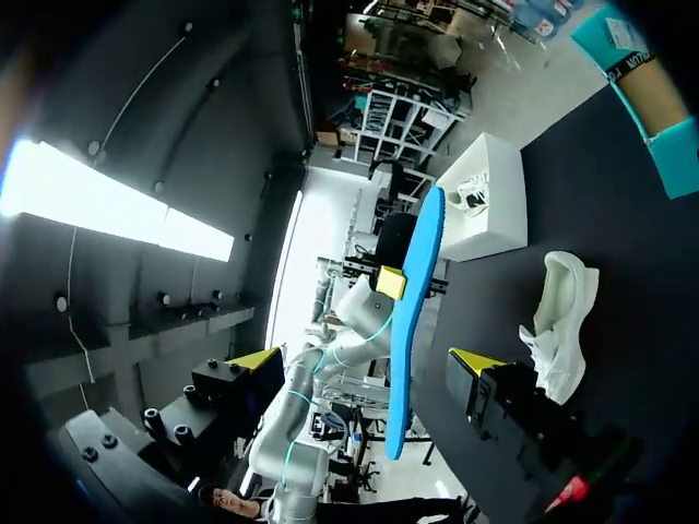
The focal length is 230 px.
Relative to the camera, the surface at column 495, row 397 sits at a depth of 0.06m.
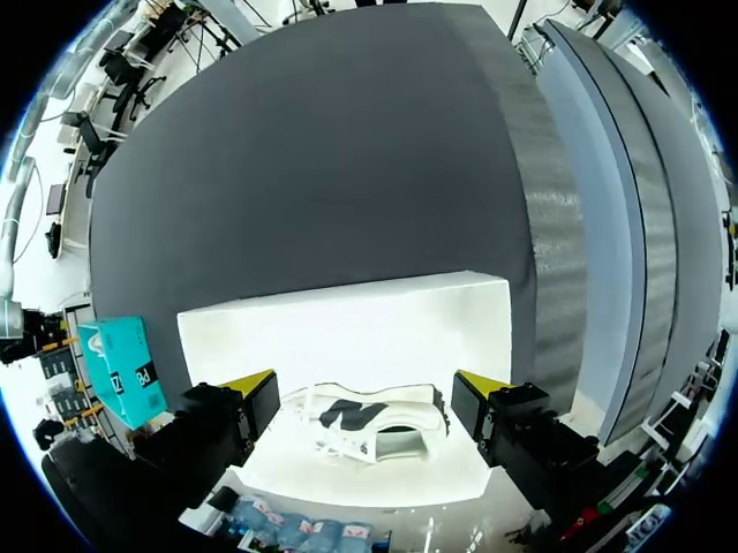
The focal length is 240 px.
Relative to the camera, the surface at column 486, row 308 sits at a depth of 0.19m.
